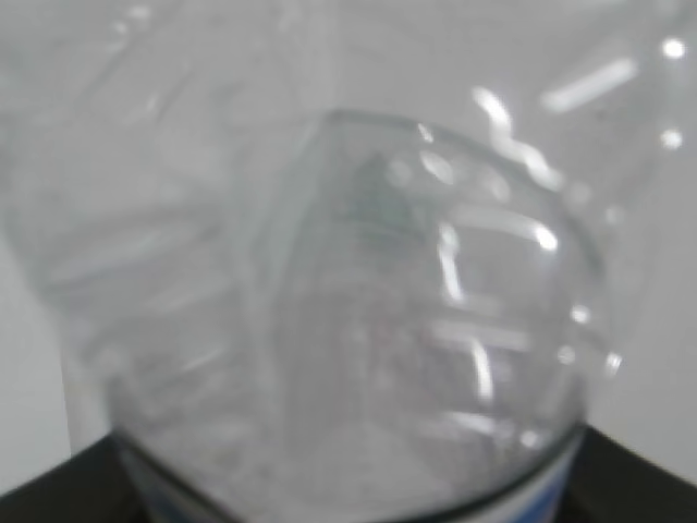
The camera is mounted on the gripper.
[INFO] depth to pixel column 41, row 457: 371 millimeters.
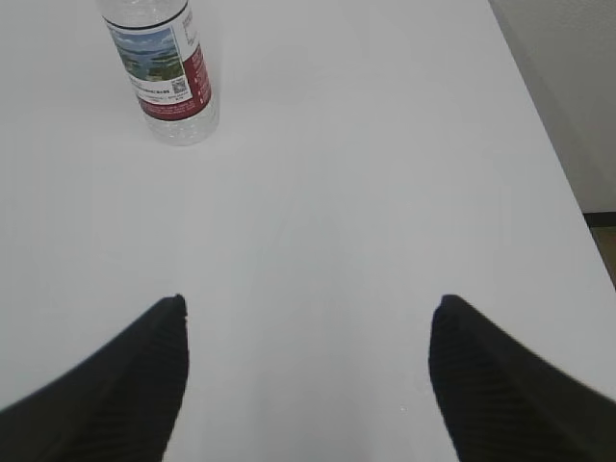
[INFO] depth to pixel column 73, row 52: 487 millimeters.
